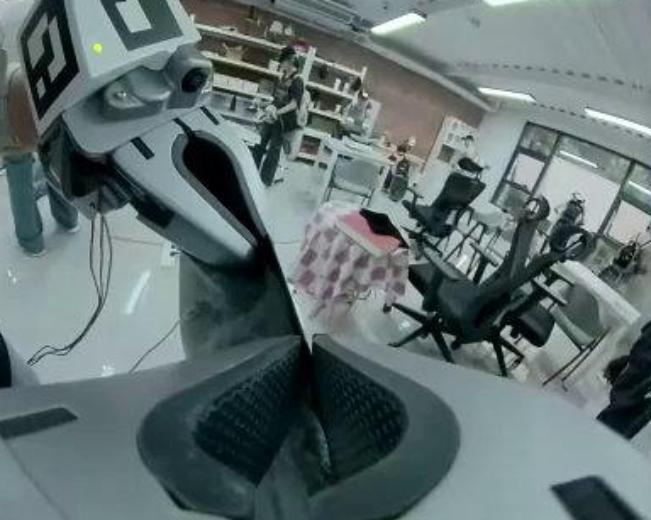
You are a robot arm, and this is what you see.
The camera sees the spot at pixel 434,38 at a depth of 236 cm.
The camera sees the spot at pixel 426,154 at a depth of 422 cm.
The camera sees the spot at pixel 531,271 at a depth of 96 cm.
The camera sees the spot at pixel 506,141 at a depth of 402 cm.
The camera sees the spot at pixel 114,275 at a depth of 114 cm.
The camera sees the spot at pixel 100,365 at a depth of 83 cm.
